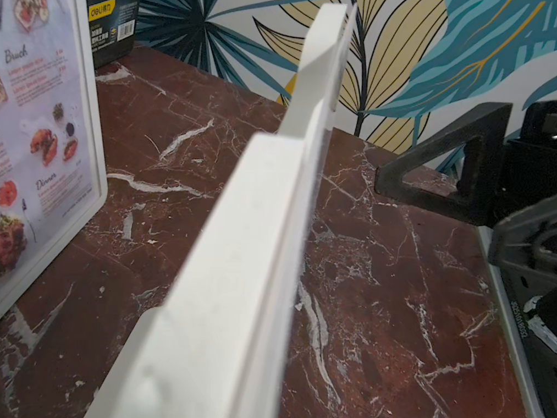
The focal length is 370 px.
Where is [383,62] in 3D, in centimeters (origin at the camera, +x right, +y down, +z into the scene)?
(14.6, -20.4, 62.9)

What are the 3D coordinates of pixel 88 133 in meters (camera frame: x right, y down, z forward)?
(-0.151, -0.058, 0.273)

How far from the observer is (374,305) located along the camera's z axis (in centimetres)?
37.0

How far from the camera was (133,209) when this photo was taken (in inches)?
13.03

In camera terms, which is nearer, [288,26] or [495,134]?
[495,134]

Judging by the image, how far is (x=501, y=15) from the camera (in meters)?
0.58

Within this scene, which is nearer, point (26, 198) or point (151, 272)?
point (26, 198)

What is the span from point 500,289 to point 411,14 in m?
0.36

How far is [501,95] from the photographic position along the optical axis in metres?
0.63

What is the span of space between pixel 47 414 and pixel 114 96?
379 mm

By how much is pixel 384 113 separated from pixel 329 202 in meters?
0.27

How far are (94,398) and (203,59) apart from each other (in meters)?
0.58

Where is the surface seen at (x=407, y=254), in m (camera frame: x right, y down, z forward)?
(0.134, 0.049, 0.451)

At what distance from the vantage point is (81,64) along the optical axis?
245 millimetres

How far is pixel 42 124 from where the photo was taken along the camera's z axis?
217 mm

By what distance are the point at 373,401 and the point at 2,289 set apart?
0.28 m

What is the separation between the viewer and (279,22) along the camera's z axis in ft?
2.02

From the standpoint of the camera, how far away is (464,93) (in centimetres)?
63.8

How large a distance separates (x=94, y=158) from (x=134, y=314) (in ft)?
0.42

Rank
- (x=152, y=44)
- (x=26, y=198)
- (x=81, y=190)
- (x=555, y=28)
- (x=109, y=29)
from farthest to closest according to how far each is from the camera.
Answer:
(x=152, y=44), (x=555, y=28), (x=109, y=29), (x=81, y=190), (x=26, y=198)

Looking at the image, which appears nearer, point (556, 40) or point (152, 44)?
point (556, 40)

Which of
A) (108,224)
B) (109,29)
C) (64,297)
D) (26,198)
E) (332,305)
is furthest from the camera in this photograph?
(109,29)

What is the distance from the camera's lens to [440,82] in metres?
0.64
